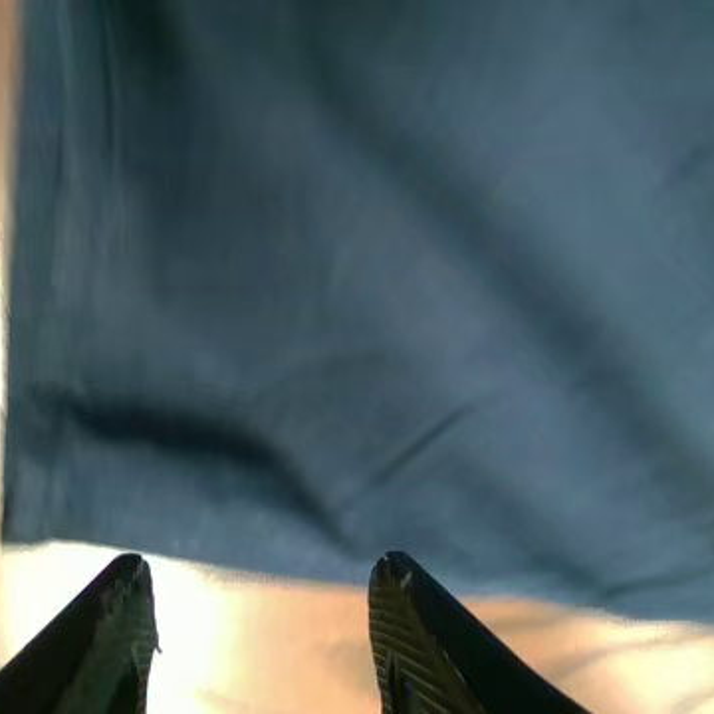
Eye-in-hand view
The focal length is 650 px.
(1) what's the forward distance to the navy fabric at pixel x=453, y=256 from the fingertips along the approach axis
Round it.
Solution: About 13 centimeters.
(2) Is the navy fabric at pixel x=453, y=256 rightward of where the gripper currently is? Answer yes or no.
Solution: Yes.
